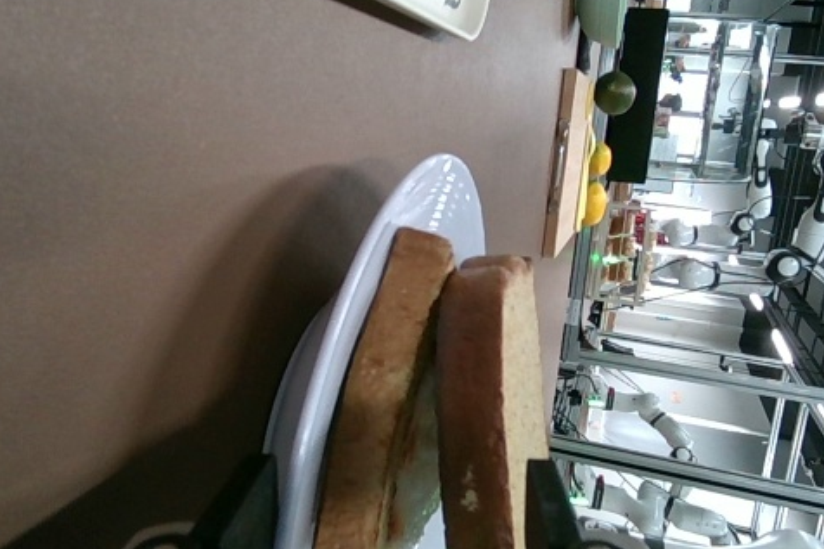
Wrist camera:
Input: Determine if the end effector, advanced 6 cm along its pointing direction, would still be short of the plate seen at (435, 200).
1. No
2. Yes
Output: 2
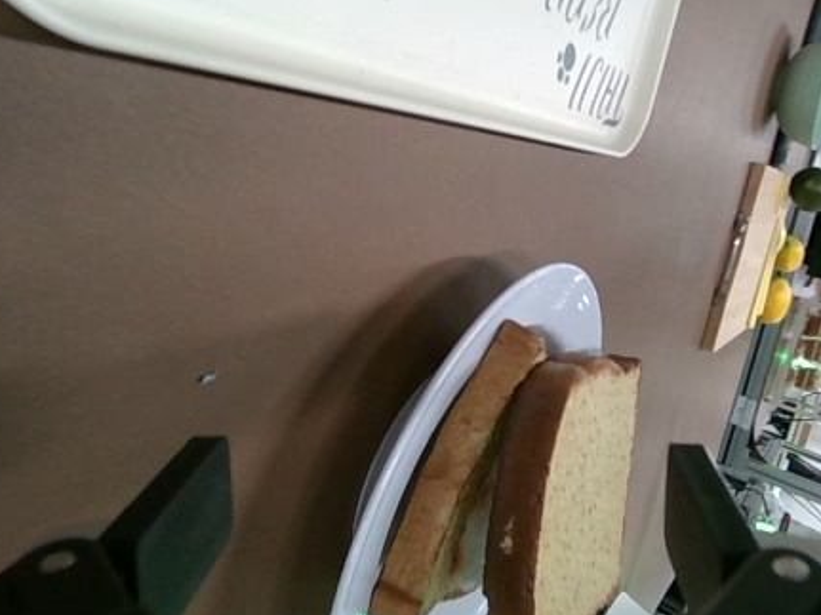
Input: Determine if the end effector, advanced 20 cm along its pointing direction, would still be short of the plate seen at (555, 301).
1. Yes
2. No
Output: 2
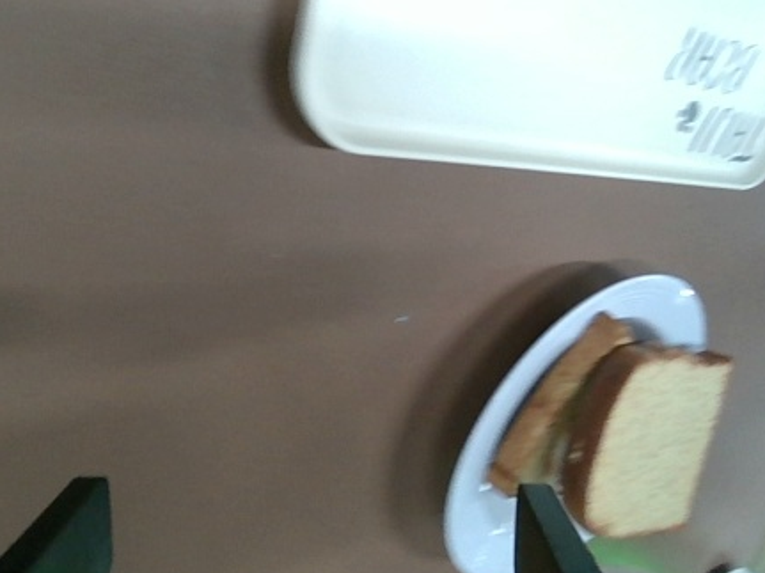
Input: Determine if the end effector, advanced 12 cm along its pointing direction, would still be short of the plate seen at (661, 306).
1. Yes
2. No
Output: 1
